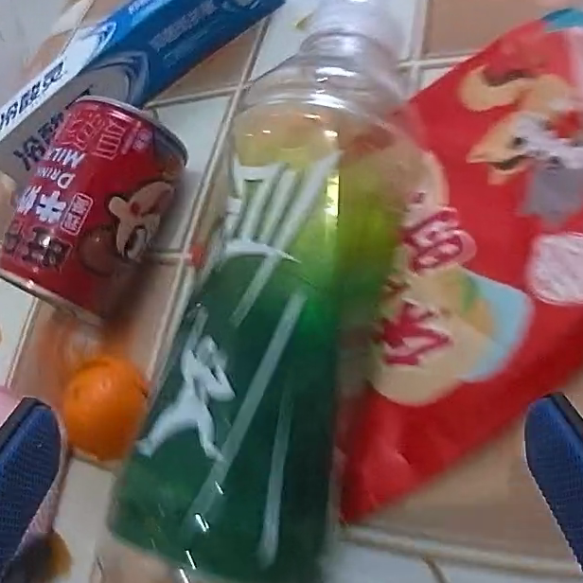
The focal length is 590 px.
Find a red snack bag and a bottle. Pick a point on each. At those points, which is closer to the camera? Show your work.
Red snack bag: at (544, 249), depth ≈ 18.8 cm
Bottle: at (270, 344), depth ≈ 16.1 cm
Comparison: 16.1 < 18.8
Closer: bottle
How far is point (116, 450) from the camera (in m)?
0.233
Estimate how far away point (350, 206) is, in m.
0.181
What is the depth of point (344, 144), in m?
0.188
